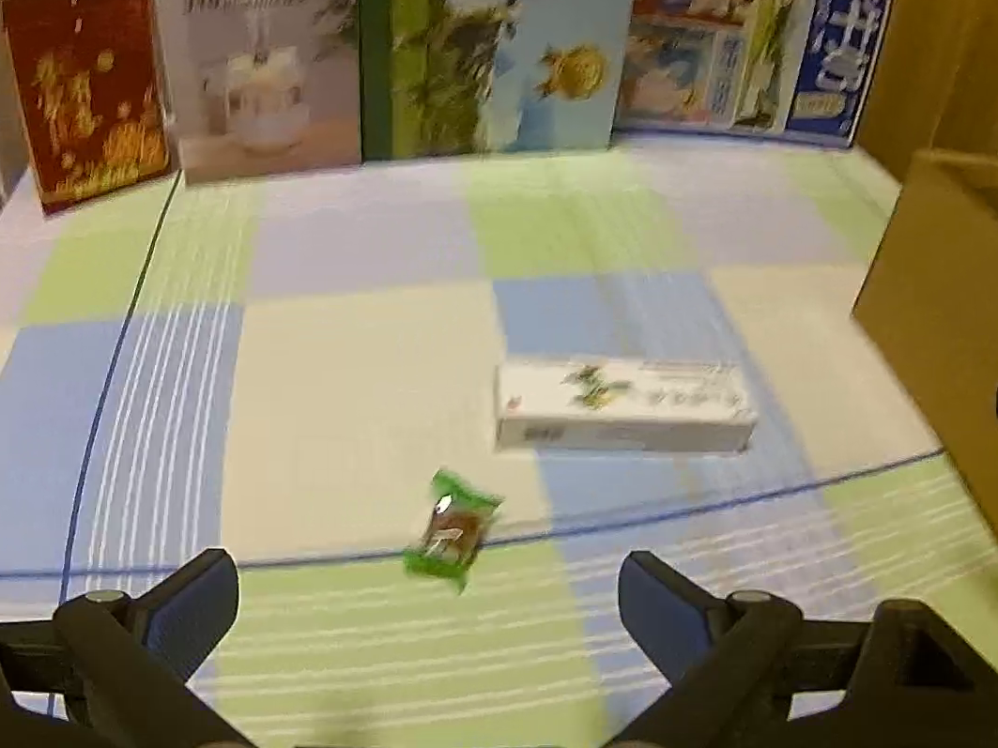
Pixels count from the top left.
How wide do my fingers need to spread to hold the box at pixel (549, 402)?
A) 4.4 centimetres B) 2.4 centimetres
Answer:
A
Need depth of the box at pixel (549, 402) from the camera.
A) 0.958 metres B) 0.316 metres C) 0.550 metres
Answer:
B
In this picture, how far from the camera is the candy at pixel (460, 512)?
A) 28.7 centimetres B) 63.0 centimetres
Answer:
A
